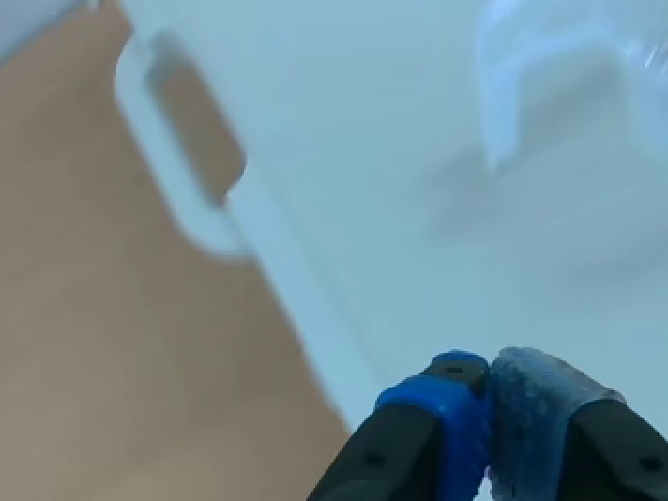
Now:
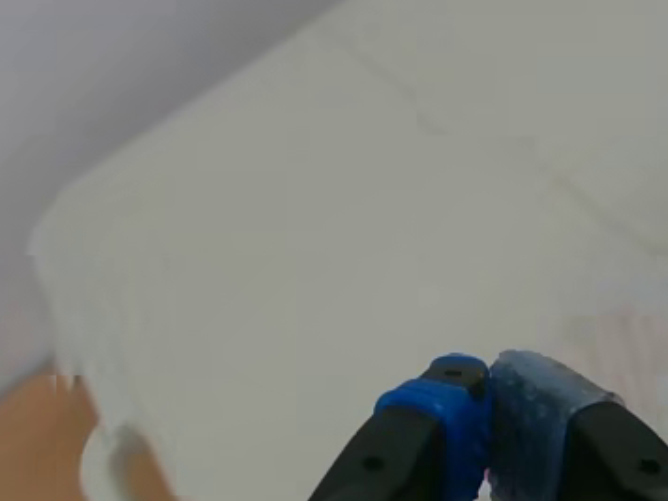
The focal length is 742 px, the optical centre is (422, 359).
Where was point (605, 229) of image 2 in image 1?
out of view
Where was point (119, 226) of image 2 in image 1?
out of view
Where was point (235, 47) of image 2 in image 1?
out of view
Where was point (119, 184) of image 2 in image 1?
out of view
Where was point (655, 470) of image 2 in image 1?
on the gripper
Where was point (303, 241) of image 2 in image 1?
out of view
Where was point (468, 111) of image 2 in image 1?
out of view
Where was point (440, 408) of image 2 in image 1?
on the gripper
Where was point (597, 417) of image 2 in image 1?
on the gripper
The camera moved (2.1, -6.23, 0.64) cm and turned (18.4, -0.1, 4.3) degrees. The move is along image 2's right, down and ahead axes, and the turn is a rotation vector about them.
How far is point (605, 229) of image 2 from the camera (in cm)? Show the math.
In image 1: out of view, so can't triangulate
Depth ≈ 37.5 cm
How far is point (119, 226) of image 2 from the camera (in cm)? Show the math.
In image 1: out of view, so can't triangulate
Depth ≈ 47.8 cm
